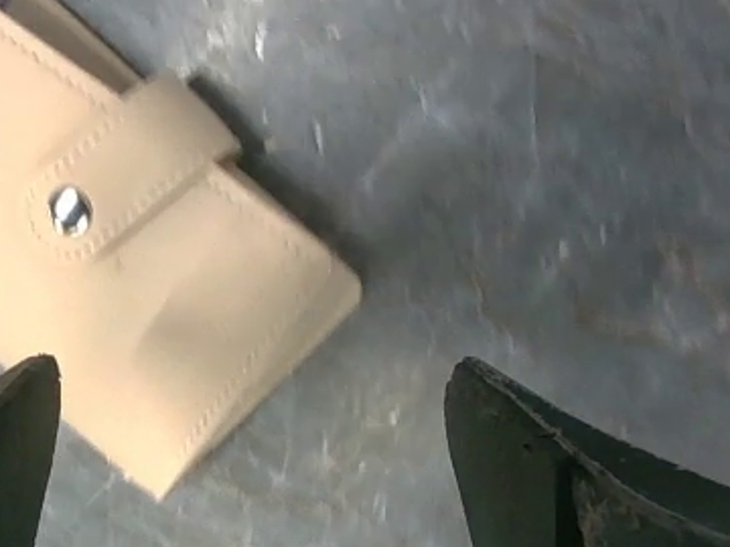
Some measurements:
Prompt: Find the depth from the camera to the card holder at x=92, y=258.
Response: About 16.6 centimeters

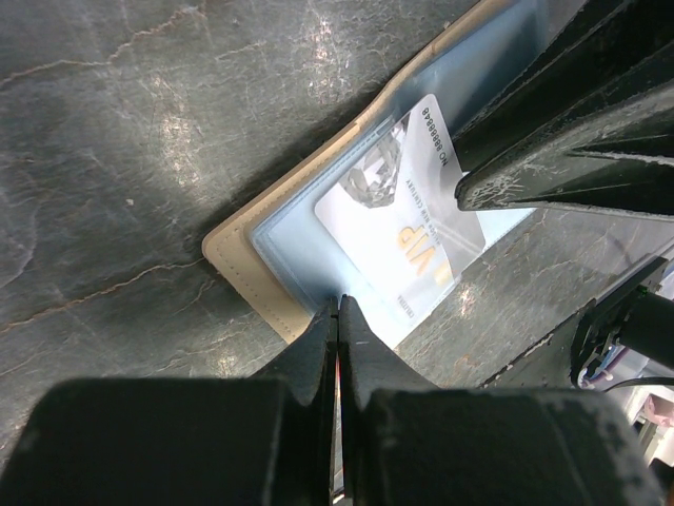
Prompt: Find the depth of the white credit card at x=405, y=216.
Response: About 15.1 centimeters

